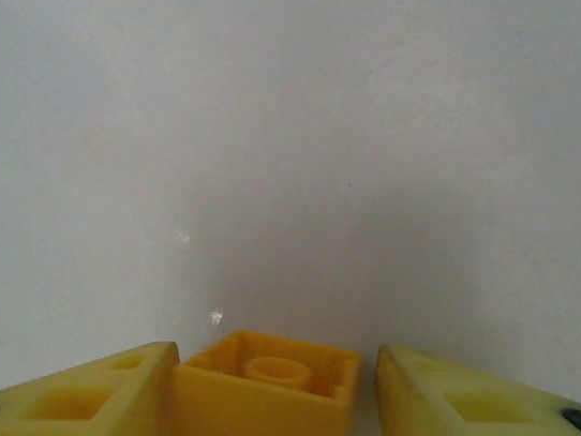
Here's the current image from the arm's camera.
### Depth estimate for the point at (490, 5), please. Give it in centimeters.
Maybe 9.6 centimeters.

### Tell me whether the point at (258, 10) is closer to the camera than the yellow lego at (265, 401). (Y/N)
N

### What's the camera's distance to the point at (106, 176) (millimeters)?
Roughly 119 millimeters.

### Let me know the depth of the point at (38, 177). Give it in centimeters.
About 12.5 centimeters from the camera.

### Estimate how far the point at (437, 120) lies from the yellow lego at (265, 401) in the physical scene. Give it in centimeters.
Looks like 7.1 centimeters.

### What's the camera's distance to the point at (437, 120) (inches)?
It's roughly 3.8 inches from the lens.

